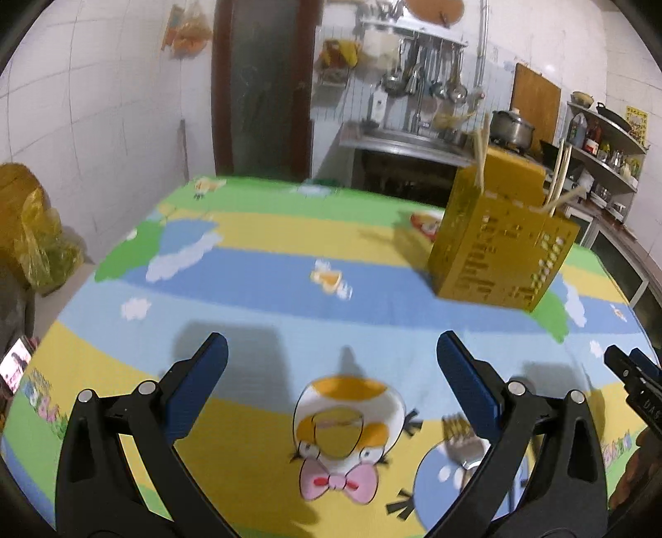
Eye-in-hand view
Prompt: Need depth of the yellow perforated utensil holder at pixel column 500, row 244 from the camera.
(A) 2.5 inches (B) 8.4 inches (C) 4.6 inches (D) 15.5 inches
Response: B

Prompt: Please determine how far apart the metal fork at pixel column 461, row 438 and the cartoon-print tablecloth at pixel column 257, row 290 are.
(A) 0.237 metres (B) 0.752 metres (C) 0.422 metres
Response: A

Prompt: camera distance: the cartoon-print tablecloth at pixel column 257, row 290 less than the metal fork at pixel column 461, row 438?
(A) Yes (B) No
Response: B

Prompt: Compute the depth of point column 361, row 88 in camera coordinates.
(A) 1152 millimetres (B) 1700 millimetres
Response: A

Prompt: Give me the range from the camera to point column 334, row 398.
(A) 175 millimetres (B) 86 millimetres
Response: A

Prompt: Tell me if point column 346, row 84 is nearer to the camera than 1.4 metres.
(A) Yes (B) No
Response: A

